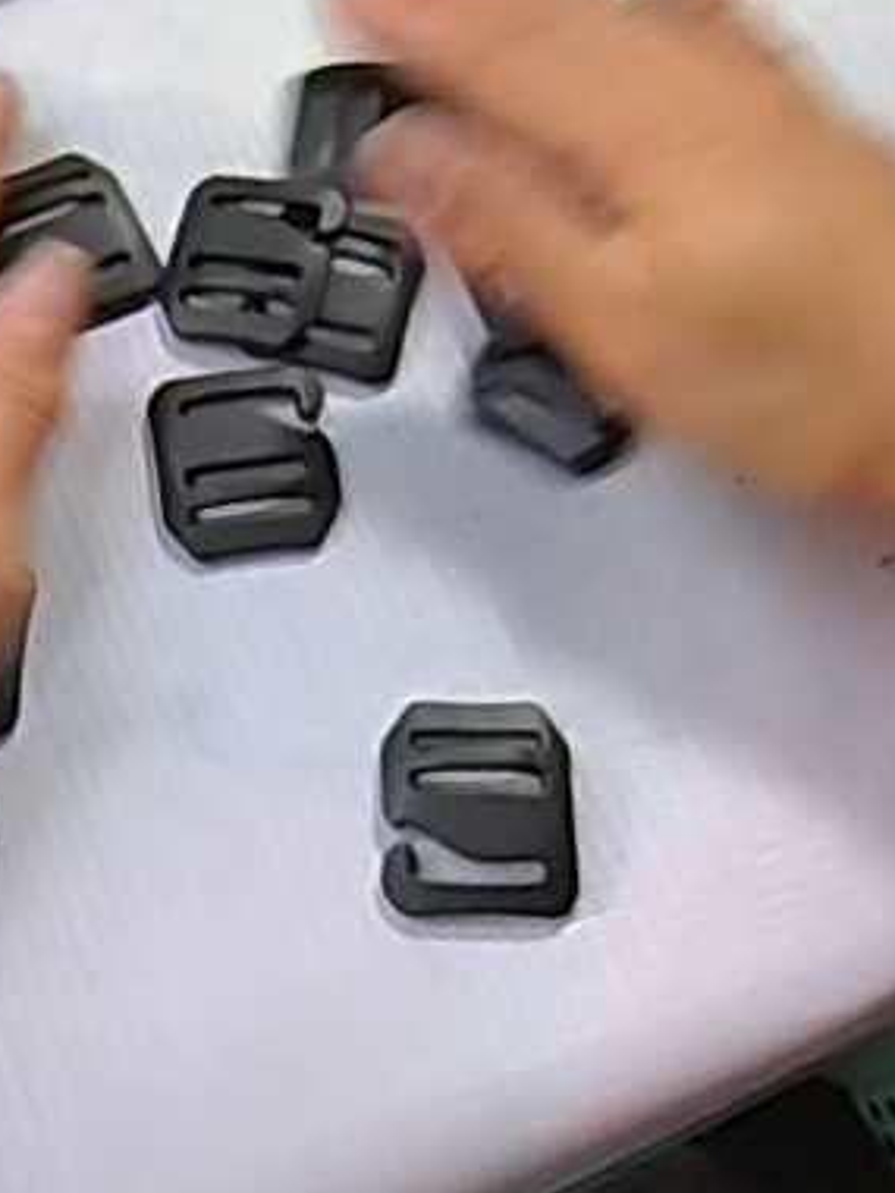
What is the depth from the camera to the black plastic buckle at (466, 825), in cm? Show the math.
Edge pixels: (479, 702), (479, 920)
True size across the view ≈ 3.5 cm
Size in pixels = 920 - 702 = 218 px
Focal length ≈ 1790 px
Depth = focal length × true size / size in pixels = 1790 × 3.5 / 218 = 28.7 cm
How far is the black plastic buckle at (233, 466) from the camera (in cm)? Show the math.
Edge pixels: (245, 370), (245, 563)
True size across the view ≈ 3.4 cm
Size in pixels = 563 - 370 = 193 px
Depth = focal length × true size / size in pixels = 1790 × 3.4 / 193 = 31.5 cm
